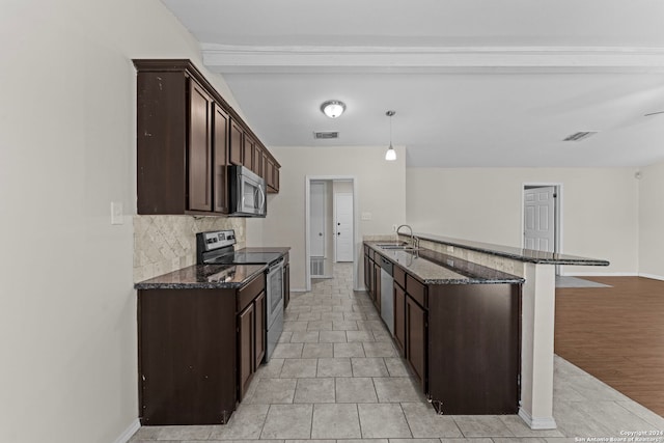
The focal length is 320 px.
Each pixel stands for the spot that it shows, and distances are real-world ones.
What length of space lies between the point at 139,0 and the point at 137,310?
6.29ft

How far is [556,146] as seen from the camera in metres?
5.59

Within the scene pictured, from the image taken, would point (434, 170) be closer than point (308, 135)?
No

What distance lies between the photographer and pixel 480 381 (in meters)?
2.00

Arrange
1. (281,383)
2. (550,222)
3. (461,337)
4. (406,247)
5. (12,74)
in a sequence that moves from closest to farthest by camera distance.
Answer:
(12,74)
(461,337)
(281,383)
(406,247)
(550,222)

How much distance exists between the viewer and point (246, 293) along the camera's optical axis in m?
2.11

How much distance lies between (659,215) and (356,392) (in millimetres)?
7604

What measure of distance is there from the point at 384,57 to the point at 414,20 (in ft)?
1.55

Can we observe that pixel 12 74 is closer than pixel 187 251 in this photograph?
Yes

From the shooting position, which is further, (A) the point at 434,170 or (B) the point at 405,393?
(A) the point at 434,170

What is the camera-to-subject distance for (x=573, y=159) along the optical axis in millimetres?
6148

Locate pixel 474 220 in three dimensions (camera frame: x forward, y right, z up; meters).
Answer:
(6.73, 3.04, 0.02)

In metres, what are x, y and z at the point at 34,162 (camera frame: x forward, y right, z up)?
(1.27, -1.20, 0.24)

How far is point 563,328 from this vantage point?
11.5 ft

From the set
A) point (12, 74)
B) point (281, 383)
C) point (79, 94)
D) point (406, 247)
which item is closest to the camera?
point (12, 74)

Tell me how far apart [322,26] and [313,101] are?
1.37 metres

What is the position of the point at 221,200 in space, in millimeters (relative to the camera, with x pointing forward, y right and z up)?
(2480, -867, 163)

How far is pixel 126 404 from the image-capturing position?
71.5 inches

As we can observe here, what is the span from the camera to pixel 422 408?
208 cm

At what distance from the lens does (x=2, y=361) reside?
1155 millimetres

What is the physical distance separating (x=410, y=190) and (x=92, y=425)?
20.3 ft

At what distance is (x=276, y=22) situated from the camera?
2.59m

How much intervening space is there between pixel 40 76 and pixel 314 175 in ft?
13.9
